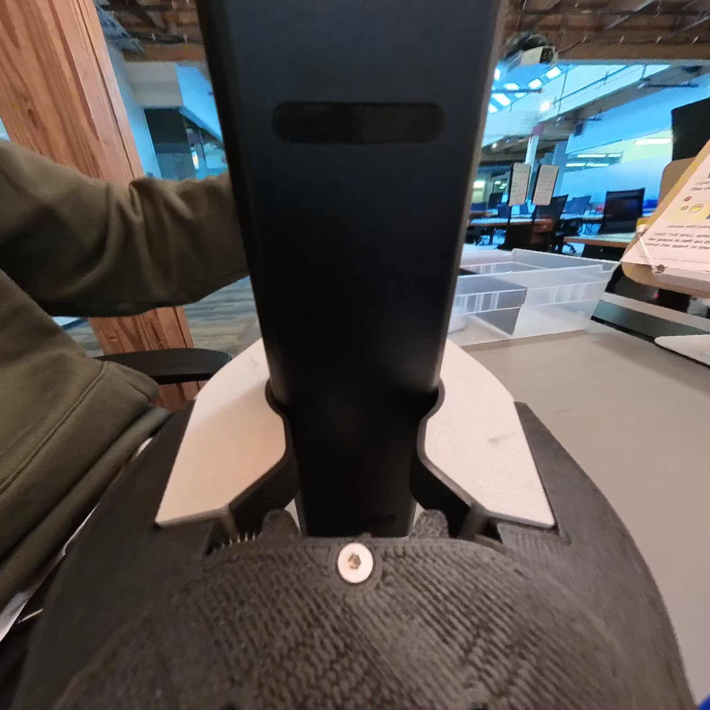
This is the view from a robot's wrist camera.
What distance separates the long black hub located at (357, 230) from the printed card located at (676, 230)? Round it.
50 cm

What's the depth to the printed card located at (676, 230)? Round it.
35 cm

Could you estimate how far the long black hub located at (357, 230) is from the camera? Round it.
6 cm

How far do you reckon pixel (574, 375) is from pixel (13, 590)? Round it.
48 cm

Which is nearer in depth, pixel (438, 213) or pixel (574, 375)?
Pixel (438, 213)

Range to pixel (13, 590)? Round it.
16 cm

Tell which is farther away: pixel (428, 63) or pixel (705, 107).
Pixel (705, 107)

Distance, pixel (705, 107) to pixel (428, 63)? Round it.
220 cm

